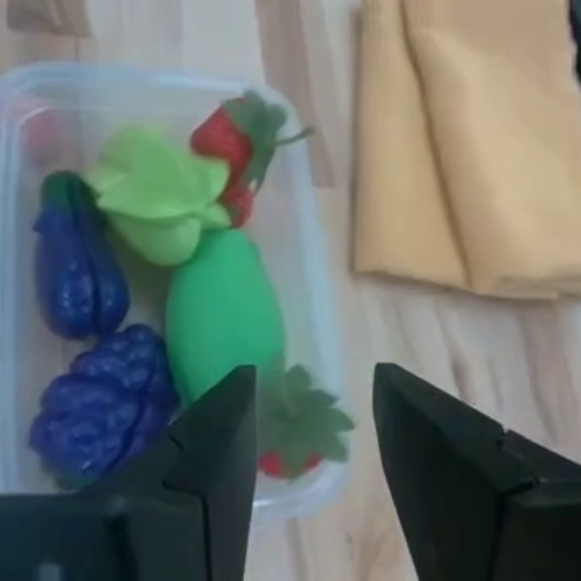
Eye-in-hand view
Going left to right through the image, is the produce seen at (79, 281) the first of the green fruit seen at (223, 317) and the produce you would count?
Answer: yes
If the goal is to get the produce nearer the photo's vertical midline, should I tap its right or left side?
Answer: left
